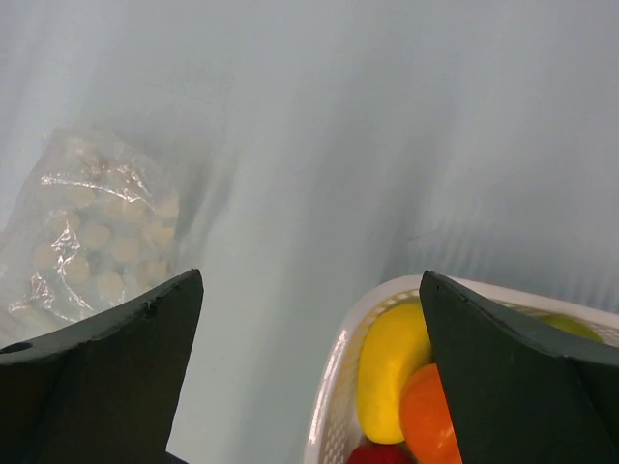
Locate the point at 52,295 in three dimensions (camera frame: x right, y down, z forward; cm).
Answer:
(-31.3, 7.3, 44.8)

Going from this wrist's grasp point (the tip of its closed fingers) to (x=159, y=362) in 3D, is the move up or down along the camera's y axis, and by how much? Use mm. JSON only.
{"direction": "down", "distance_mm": 20}

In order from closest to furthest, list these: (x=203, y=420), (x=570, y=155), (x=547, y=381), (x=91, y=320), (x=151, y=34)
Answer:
(x=547, y=381), (x=91, y=320), (x=570, y=155), (x=203, y=420), (x=151, y=34)

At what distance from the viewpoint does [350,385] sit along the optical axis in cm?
32.6

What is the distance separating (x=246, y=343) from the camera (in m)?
0.390

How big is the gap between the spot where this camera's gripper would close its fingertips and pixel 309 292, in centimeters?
23.4

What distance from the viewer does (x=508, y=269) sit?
34.1 centimetres

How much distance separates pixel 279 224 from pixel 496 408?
31.9cm

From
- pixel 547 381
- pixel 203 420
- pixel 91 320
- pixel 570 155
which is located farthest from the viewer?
pixel 203 420

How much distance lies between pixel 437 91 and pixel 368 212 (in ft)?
0.448

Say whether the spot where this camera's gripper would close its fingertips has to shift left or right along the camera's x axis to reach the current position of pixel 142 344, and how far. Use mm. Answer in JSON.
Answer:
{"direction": "left", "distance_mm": 44}

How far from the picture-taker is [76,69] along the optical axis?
1.538ft

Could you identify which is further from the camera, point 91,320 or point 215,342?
point 215,342

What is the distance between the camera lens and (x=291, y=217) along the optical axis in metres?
0.391

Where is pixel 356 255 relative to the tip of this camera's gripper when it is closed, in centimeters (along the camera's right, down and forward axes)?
(4.3, 0.4, 22.3)

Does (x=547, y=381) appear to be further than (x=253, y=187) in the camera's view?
No

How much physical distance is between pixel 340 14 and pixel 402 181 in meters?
0.194

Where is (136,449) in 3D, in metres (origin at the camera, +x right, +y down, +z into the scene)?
(-0.045, 0.055, 0.095)

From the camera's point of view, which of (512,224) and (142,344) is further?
(512,224)

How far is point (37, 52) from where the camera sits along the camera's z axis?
0.485m

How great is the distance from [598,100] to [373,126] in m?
0.201

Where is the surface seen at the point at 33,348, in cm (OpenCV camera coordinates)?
(-5.6, 2.3, 7.5)

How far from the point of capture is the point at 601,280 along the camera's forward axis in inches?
12.76

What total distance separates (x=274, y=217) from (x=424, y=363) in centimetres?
20.0

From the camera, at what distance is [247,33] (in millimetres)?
421

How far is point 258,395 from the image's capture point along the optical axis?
1.254 feet

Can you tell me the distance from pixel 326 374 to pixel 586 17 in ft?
1.296
